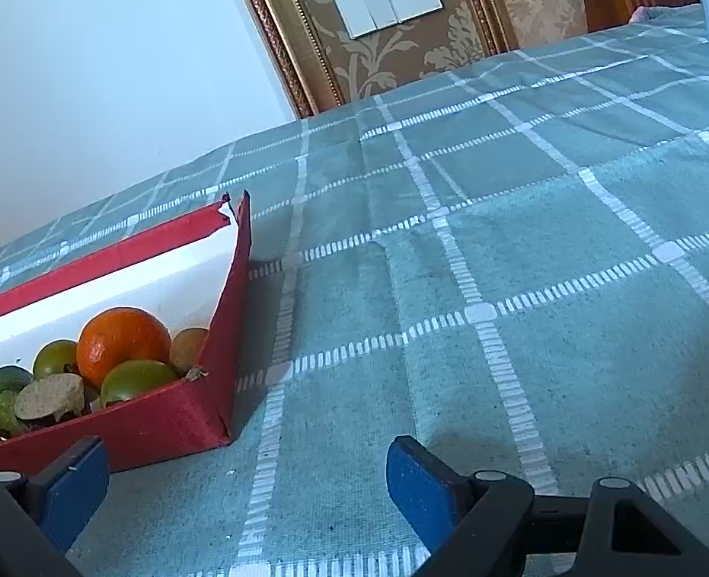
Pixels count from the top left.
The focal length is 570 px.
If I'm looking through this camera, how far away is the spot at (176, 270)? [cm] Answer: 36.5 centimeters
Would the spot at (320, 356) be farther from the viewpoint than the spot at (602, 386)? True or false? Answer: True
which is nearer, the spot at (562, 368) or the spot at (352, 337) Answer: The spot at (562, 368)
What distance is the spot at (483, 68) from the camera at? [cm] Answer: 59.7 centimeters
